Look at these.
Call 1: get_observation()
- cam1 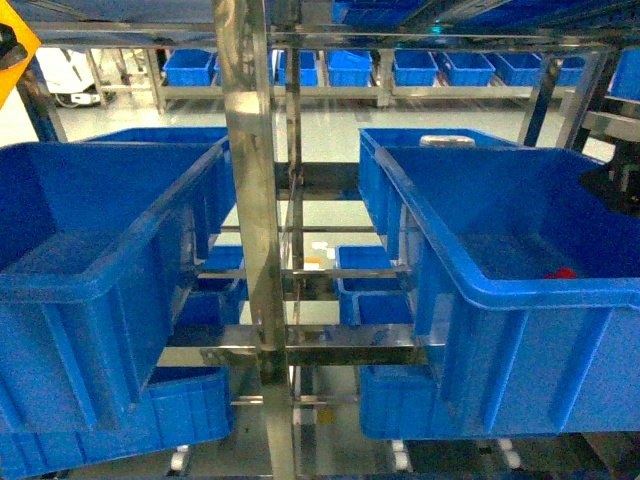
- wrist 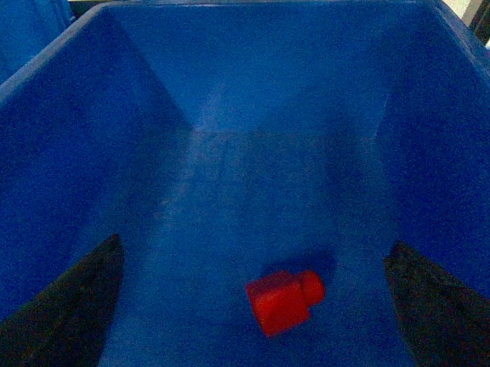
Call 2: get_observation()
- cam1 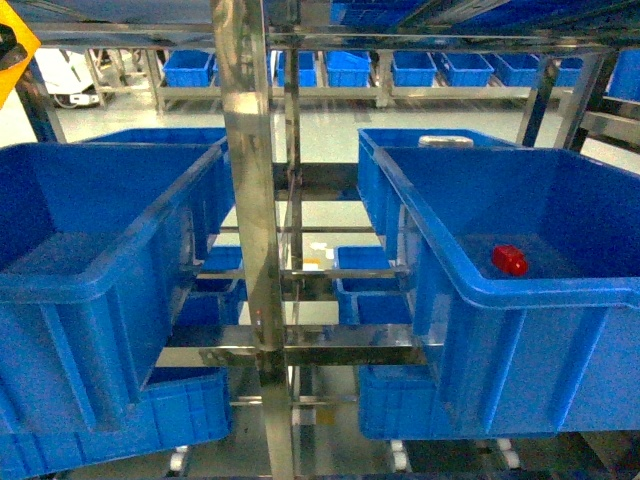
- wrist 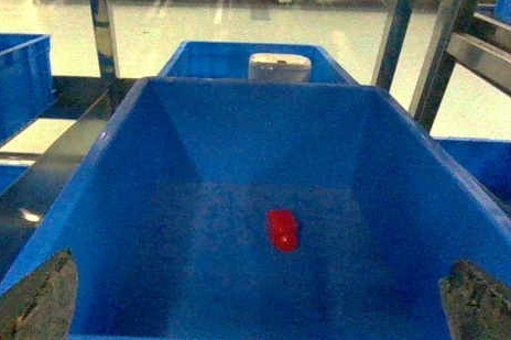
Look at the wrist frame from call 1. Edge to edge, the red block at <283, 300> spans 44 mm.
